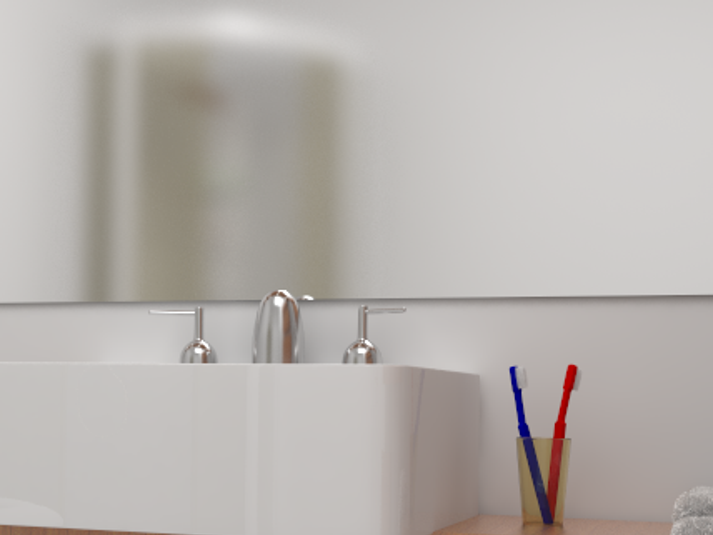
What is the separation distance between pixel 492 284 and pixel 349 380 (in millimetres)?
568

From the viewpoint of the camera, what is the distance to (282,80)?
2439 mm

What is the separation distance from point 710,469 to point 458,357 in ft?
1.32

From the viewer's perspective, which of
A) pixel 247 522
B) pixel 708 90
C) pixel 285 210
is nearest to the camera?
pixel 247 522

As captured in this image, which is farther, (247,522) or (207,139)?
(207,139)

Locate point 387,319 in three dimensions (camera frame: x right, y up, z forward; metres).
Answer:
(0.05, -0.08, 2.37)

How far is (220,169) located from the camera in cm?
245

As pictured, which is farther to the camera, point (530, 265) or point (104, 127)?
point (104, 127)

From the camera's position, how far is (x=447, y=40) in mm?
2376

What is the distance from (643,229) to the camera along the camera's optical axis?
2273 mm

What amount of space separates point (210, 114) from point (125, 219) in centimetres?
23

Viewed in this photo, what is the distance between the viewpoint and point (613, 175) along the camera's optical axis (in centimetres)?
229

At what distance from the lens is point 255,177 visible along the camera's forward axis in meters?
2.44

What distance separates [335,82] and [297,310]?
1.25ft

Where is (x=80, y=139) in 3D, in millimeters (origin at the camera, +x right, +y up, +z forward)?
(-473, 222, 2525)

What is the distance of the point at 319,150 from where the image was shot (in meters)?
2.41

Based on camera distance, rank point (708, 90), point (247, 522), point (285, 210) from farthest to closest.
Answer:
1. point (285, 210)
2. point (708, 90)
3. point (247, 522)

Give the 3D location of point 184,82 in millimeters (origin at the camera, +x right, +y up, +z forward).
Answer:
(-289, 309, 2484)

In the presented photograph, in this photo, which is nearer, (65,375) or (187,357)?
(65,375)

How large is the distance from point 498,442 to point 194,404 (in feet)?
2.05

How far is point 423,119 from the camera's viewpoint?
7.79 ft

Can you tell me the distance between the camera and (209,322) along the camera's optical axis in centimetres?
244

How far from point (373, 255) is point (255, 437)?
0.61m
